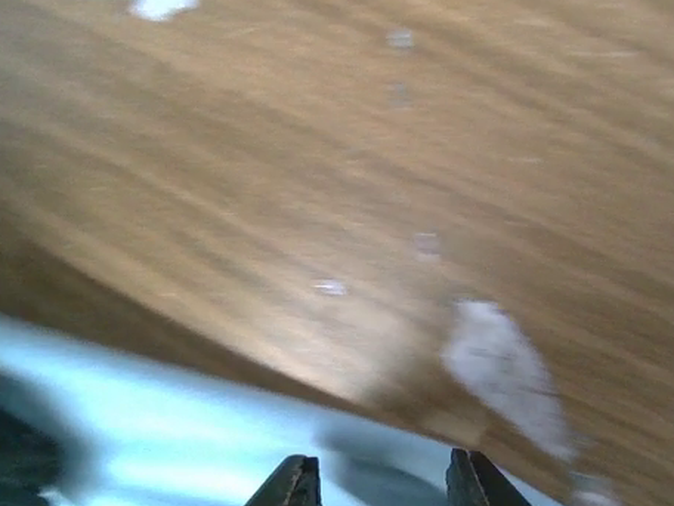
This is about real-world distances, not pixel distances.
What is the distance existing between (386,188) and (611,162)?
3.4 centimetres

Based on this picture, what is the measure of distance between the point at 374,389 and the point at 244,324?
0.089 ft

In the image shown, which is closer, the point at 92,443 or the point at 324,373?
the point at 324,373

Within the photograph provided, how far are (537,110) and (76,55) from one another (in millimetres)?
87

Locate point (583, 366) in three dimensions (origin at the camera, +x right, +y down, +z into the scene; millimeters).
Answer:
(37, 17, 84)

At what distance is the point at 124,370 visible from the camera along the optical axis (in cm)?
12.0

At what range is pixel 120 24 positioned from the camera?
0.112 m

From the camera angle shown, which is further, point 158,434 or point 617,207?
point 158,434

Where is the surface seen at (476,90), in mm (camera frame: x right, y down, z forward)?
(21, -24, 86)

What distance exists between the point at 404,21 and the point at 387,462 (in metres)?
0.072

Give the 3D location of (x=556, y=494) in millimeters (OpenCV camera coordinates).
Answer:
(35, 38, 87)

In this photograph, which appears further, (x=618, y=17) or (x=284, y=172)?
(x=284, y=172)

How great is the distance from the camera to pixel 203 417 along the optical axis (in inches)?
4.39

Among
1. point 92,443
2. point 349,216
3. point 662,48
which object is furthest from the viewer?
point 92,443

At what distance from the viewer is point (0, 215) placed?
5.13 inches

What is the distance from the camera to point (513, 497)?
0.071 m

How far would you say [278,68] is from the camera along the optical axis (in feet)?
0.326

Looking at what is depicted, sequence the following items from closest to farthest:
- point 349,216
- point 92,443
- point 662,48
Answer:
1. point 662,48
2. point 349,216
3. point 92,443

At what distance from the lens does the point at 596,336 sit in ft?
0.271

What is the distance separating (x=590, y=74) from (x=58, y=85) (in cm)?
9.9

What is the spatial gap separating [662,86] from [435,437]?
0.063 meters

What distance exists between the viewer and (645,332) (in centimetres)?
8.0

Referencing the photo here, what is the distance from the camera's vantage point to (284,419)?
4.15 inches
